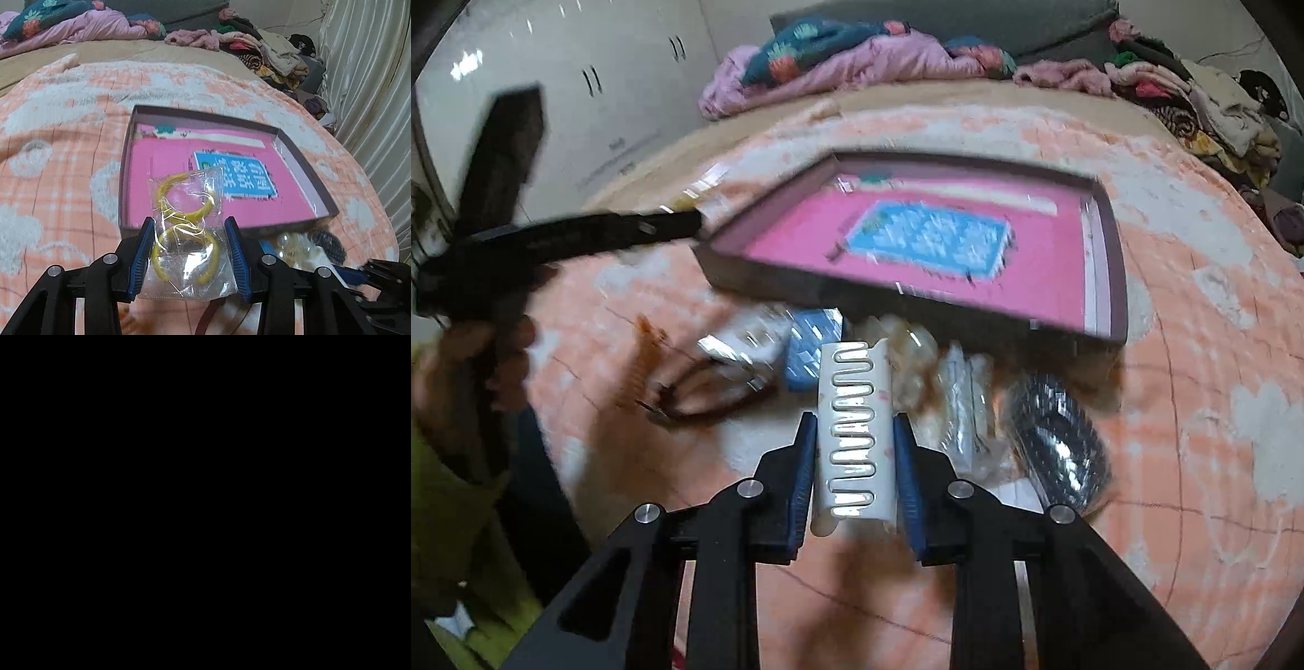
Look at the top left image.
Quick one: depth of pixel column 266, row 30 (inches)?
70.8in from the camera.

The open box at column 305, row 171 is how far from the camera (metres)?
Roughly 0.327m.

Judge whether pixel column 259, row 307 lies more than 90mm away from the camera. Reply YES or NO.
YES

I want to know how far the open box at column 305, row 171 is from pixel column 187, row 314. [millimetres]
Around 304mm.

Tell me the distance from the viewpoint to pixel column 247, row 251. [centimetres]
Roughly 8.4cm from the viewpoint.

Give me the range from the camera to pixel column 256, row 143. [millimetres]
Looks like 385mm.

